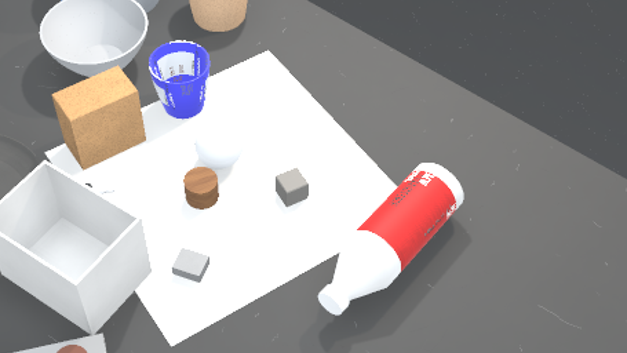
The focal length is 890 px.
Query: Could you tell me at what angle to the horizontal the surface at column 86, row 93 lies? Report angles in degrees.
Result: 0 deg
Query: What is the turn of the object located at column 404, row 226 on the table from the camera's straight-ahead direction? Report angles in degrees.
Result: 36 deg
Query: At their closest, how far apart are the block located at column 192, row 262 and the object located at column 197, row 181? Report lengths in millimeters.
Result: 63 millimeters
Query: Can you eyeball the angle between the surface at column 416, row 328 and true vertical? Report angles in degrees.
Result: 90 deg
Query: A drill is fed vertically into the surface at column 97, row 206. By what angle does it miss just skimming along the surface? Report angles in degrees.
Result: 0 deg
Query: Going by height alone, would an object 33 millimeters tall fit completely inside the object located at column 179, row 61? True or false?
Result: True
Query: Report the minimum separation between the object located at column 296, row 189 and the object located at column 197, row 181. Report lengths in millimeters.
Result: 65 millimeters
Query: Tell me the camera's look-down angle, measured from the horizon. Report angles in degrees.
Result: 51 deg
